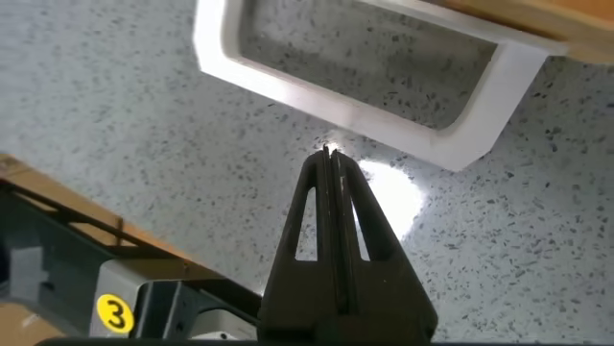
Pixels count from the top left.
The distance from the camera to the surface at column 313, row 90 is 14.5 centimeters.
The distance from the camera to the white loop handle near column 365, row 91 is 17.1 centimeters.
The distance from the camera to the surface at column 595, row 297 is 16.5 centimeters.
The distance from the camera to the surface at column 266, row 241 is 22.5 centimeters.
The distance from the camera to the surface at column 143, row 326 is 33.8 centimeters.
